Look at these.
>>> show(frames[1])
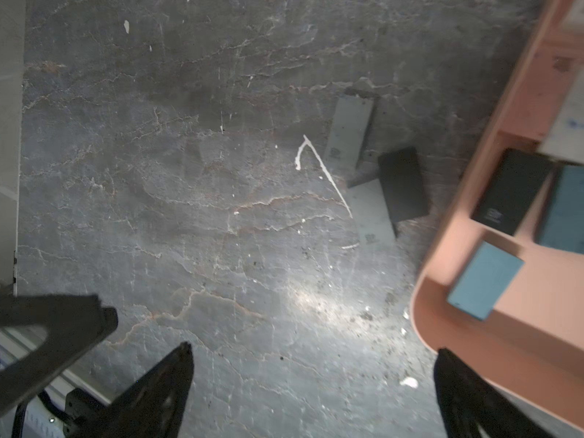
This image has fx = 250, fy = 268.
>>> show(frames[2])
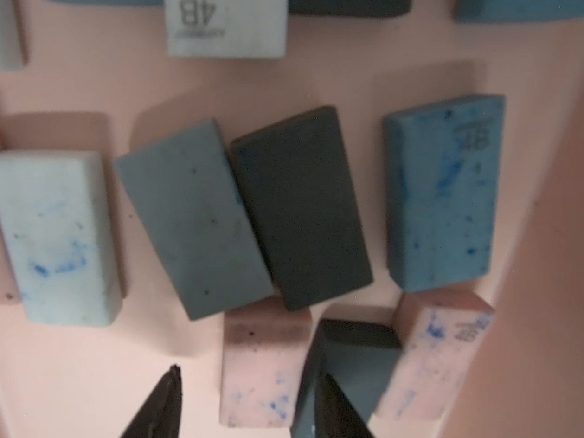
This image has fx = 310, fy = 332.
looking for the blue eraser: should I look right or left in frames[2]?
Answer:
right
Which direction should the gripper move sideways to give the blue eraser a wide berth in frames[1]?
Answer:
left
